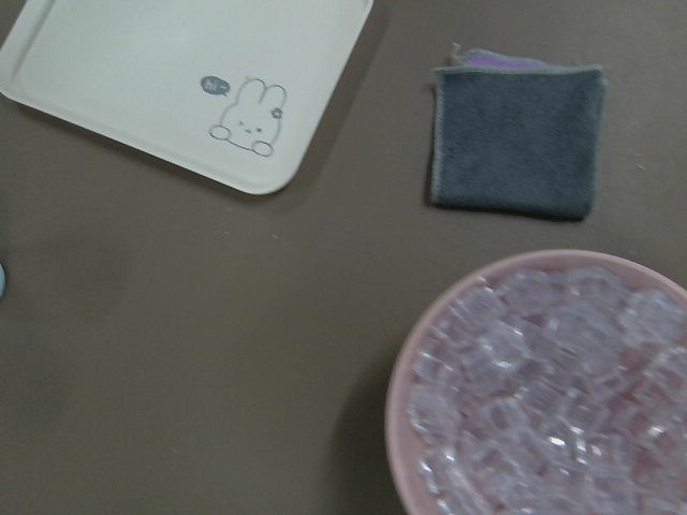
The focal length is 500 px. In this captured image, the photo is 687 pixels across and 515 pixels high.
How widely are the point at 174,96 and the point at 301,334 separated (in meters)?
0.241

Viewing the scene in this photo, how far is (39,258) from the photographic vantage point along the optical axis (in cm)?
43.5

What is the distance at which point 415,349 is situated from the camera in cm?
29.5

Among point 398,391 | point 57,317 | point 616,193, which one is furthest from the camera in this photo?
point 57,317

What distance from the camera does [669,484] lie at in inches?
10.73

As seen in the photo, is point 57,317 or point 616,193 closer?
point 616,193

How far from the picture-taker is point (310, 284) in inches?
15.93

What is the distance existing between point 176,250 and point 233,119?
12.4cm

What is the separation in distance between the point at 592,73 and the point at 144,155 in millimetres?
385

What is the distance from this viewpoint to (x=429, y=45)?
423 millimetres

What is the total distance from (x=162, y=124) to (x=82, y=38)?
125mm

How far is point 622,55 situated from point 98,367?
505mm

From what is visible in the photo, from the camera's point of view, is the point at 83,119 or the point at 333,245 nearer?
the point at 333,245

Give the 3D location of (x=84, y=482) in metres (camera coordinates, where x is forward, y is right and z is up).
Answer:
(0.398, -0.210, -0.182)

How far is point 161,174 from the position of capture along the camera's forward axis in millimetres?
435

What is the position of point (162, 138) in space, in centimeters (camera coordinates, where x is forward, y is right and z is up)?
(43.7, -16.0, 10.3)

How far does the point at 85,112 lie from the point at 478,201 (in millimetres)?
357

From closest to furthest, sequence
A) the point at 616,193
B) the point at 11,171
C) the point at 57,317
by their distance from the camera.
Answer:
the point at 616,193 < the point at 57,317 < the point at 11,171

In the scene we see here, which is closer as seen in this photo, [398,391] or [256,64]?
[398,391]

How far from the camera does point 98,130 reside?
446 mm

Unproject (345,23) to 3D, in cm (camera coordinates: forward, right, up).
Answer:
(43.7, 0.0, 20.5)

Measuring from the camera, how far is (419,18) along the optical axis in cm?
42.9

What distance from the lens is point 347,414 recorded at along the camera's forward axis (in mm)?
384
